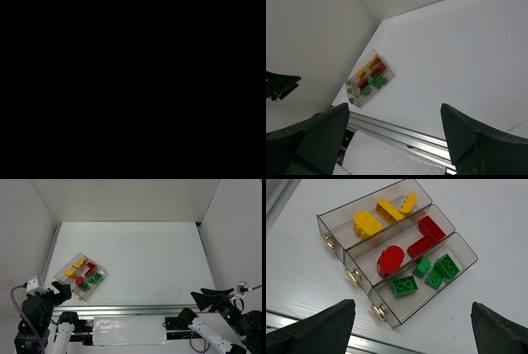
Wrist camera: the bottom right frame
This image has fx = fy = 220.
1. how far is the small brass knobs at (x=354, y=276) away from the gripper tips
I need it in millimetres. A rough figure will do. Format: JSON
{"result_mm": 259}
